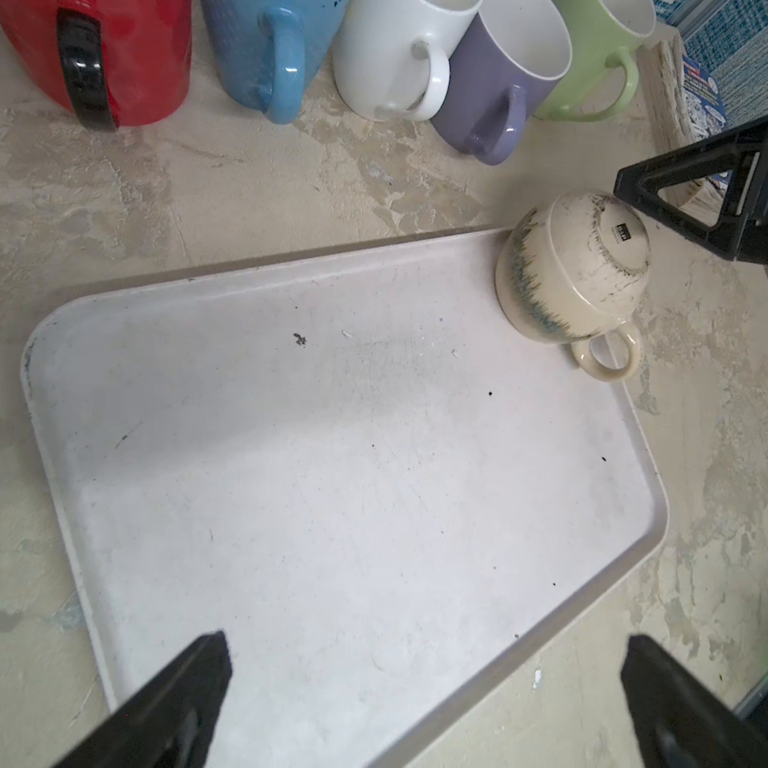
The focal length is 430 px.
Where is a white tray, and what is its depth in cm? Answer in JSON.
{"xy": [358, 481], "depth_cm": 26.1}
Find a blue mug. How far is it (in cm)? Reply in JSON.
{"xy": [269, 36], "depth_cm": 22.0}
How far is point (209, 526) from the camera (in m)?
0.221
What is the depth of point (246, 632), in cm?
21.8
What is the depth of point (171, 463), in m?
0.220
